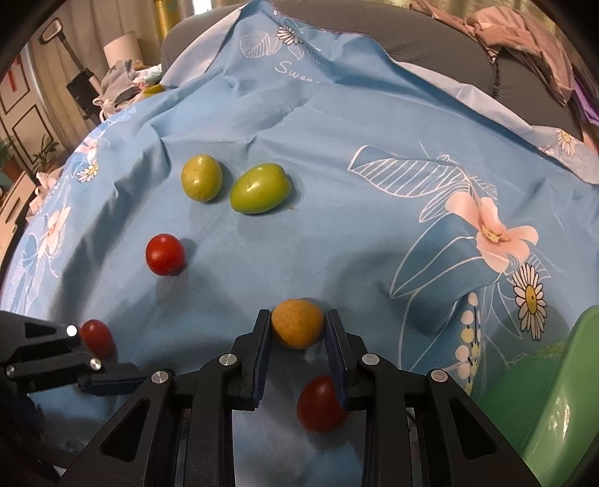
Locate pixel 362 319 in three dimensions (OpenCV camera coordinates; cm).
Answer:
(3.7, 3.6, 12.6)

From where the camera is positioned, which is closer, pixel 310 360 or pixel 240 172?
pixel 310 360

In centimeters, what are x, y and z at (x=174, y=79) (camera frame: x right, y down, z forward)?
(-29.3, -42.0, 36.7)

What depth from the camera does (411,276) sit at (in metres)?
0.129

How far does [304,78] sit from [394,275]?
396 millimetres

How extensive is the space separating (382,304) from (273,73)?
0.419 m

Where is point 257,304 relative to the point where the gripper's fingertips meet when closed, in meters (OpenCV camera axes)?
(-0.025, -0.008, 0.005)

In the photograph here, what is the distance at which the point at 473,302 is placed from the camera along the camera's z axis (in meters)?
0.094

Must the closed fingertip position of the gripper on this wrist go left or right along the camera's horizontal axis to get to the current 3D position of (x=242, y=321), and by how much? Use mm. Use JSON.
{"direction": "left", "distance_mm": 34}

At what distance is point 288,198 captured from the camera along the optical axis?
172mm

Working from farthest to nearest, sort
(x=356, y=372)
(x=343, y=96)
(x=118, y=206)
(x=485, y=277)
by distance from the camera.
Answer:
(x=343, y=96) > (x=118, y=206) > (x=485, y=277) > (x=356, y=372)

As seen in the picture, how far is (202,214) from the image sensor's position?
0.173 m

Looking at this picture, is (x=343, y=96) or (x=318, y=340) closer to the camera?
(x=318, y=340)

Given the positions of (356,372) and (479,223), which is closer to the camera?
(356,372)

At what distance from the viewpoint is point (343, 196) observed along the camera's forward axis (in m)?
0.166

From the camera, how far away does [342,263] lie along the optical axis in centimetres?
14.4

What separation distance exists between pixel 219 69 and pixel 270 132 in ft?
1.033

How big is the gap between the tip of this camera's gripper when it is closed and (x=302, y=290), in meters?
0.018

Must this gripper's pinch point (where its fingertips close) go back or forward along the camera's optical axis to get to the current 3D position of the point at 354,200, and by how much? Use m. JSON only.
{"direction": "forward", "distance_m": 0.034}

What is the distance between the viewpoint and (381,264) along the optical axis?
0.463ft

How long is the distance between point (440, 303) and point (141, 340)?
18.5 cm

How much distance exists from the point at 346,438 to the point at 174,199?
22.0cm

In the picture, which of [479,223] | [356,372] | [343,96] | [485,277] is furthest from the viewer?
[343,96]

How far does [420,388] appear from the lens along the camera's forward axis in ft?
0.209

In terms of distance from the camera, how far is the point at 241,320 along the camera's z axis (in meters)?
0.129

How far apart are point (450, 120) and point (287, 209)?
314 mm

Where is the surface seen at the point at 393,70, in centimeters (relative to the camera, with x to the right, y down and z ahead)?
(16.1, -31.5, 27.1)
